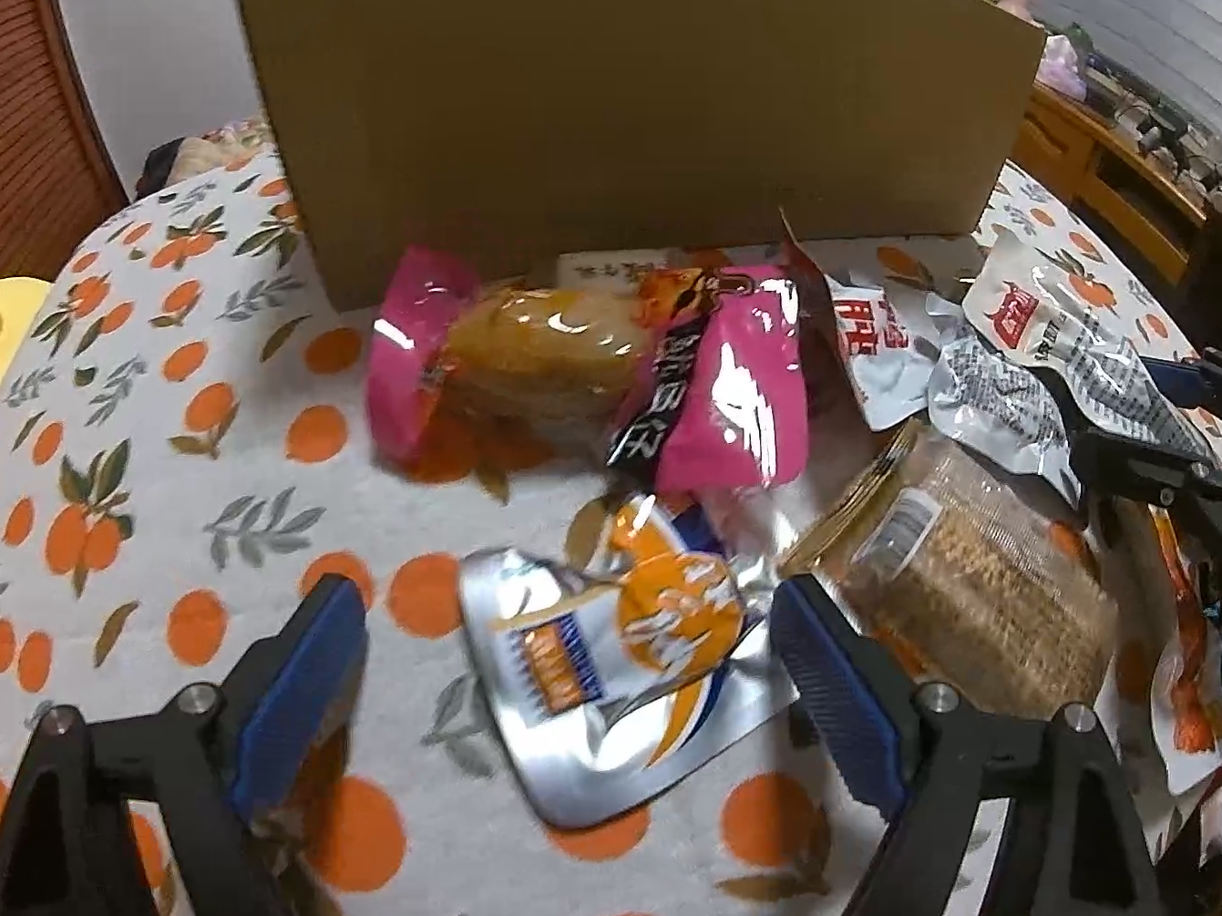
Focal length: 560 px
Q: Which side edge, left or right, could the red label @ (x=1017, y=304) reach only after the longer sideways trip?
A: left
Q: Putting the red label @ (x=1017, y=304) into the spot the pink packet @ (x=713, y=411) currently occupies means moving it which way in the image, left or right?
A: left
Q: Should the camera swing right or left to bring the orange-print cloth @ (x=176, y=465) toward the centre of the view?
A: left
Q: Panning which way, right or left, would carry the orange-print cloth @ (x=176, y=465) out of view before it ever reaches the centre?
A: right
